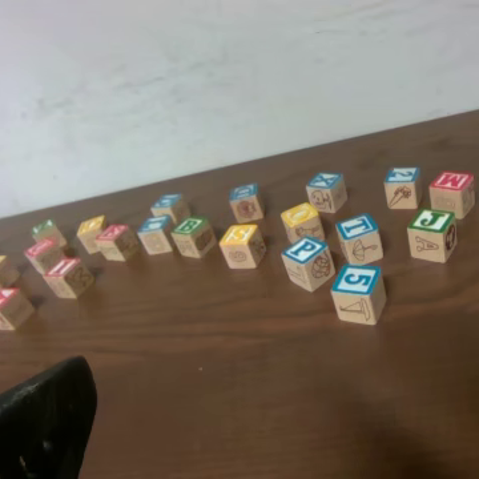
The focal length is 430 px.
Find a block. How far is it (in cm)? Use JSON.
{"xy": [359, 286], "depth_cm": 30.3}
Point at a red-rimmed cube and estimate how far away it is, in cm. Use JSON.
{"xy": [8, 310], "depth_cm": 41.5}
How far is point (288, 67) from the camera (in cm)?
55.4
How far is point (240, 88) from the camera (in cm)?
57.1
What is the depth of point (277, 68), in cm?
55.5
